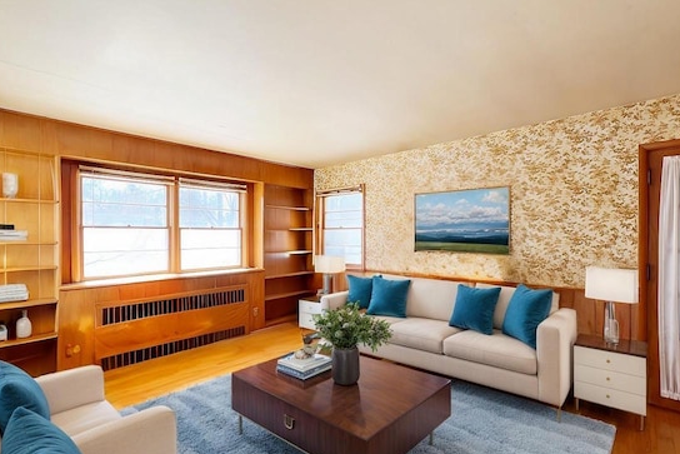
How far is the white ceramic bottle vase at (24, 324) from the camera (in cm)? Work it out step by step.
Opposite edges: (24, 309), (24, 338)
Actual size ≈ 25.8 cm
Size in pixels = 338 − 309 = 29 px
Focal length ≈ 360 px
Depth = focal length × actual size ÷ size in pixels = 360 × 25.8 ÷ 29 = 320.3 cm
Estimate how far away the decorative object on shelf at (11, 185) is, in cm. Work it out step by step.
Opposite edges: (10, 172), (10, 198)
Actual size ≈ 22.8 cm
Size in pixels = 198 − 172 = 26 px
Depth = focal length × actual size ÷ size in pixels = 360 × 22.8 ÷ 26 = 315.7 cm
